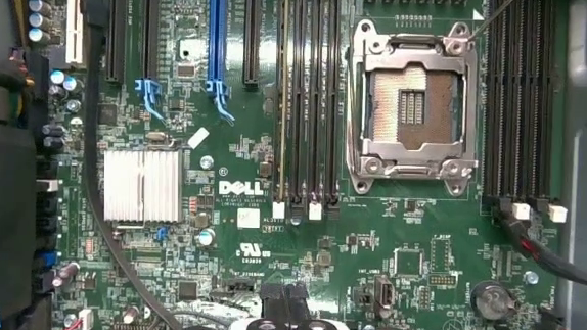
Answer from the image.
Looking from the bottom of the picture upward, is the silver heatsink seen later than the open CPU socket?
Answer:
no
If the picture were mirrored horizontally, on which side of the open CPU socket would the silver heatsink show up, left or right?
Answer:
right
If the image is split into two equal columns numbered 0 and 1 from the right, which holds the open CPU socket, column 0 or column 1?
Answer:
column 0
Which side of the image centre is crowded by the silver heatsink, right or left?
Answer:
left
